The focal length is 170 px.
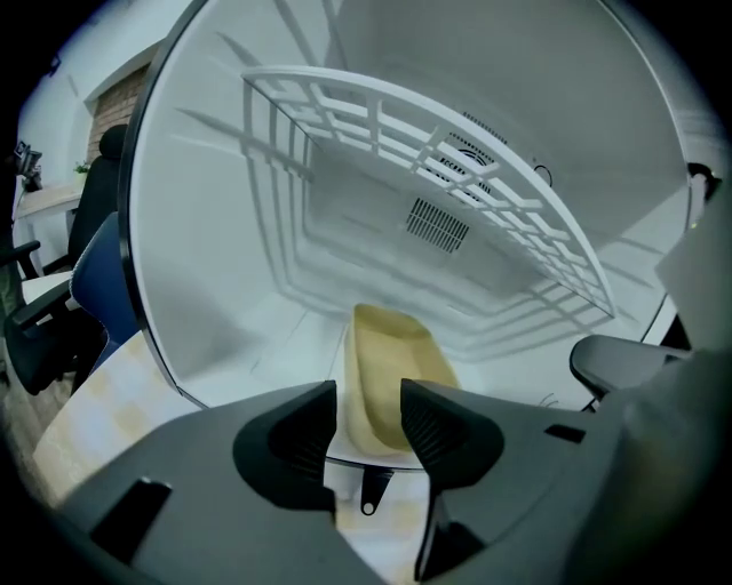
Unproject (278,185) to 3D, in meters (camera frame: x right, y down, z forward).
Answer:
(-0.083, -0.101, 0.134)

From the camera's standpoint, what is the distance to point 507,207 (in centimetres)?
9.8

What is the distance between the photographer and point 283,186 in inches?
5.60

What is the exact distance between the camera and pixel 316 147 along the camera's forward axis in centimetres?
15.7

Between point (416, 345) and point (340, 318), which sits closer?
point (416, 345)

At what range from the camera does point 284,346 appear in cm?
18.1

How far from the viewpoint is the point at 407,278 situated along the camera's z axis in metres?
0.274

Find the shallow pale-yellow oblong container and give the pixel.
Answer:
(394, 370)

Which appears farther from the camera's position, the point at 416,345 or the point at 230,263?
the point at 416,345

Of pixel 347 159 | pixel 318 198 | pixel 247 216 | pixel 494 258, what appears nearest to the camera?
pixel 247 216

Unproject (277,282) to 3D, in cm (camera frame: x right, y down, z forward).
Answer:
(-12.9, -1.6, 22.9)

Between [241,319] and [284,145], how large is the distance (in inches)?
6.65

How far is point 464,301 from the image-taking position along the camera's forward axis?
283 mm

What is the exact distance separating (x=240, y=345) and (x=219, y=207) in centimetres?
12.9

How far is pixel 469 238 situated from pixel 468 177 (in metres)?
0.166

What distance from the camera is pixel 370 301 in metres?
0.293

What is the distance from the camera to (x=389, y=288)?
0.283 metres

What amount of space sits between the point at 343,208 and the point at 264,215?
0.397 feet
